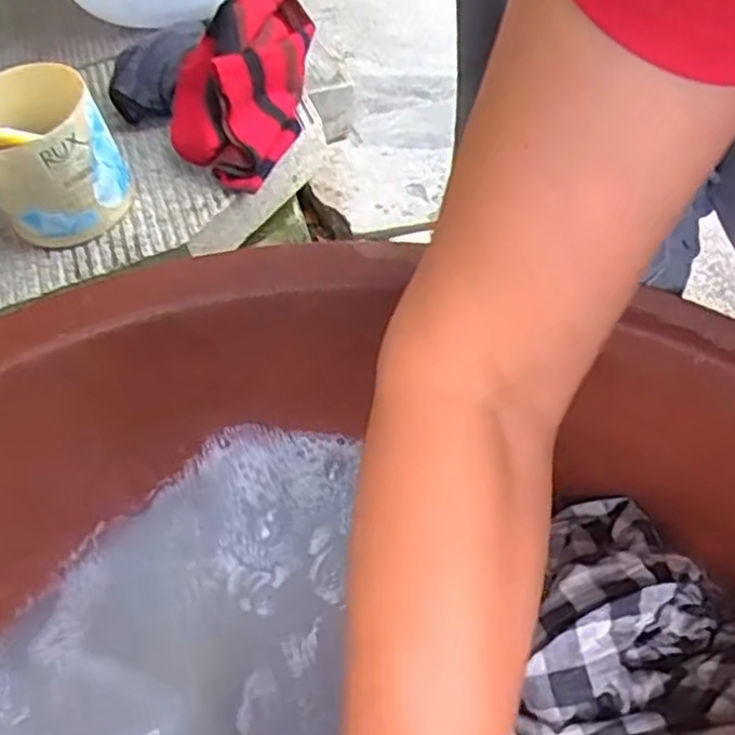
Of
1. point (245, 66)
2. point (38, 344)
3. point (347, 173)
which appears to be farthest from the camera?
point (347, 173)

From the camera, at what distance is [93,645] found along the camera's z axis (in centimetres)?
39.5

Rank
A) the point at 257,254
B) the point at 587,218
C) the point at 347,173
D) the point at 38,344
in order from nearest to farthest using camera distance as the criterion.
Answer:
the point at 587,218 → the point at 38,344 → the point at 257,254 → the point at 347,173

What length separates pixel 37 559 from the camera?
1.400 ft

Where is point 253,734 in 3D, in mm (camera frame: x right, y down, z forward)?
(-61, 195, 376)

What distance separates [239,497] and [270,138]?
0.988 feet

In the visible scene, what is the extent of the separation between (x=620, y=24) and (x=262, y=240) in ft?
1.625

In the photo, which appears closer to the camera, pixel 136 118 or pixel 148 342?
pixel 148 342

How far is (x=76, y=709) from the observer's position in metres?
0.377

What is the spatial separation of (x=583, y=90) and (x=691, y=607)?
292 millimetres

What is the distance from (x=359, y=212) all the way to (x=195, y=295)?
353 mm

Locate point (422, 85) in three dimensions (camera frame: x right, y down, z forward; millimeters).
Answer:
(64, -328, 845)

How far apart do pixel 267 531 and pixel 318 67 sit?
1.661 ft

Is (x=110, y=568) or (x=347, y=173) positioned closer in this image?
(x=110, y=568)

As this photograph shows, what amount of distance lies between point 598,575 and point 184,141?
1.572 ft

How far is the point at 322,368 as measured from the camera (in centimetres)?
42.6

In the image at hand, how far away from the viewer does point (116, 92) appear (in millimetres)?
621

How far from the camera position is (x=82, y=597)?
41.9cm

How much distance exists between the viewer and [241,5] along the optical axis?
1.884 feet

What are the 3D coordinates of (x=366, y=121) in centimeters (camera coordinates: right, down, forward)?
(-0.1, -26.9, 79.2)

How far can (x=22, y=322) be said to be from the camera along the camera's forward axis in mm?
381

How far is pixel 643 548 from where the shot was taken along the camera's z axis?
39.7 cm

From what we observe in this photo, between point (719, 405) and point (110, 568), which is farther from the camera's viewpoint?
point (110, 568)
